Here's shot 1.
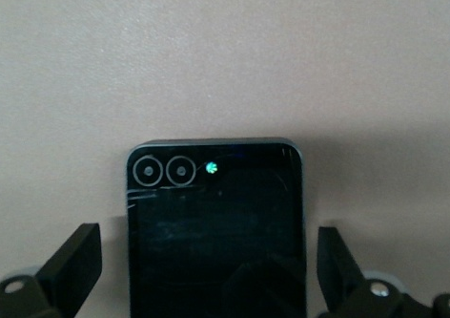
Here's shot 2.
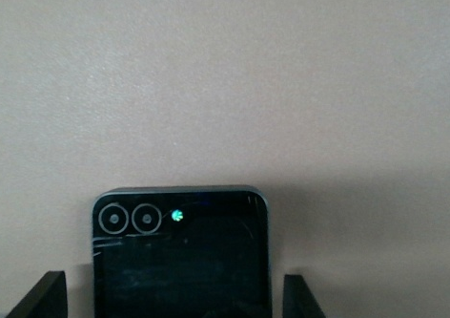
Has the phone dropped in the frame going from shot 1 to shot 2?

yes

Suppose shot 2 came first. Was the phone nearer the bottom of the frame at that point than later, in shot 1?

yes

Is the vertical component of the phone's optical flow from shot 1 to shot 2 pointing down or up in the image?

down

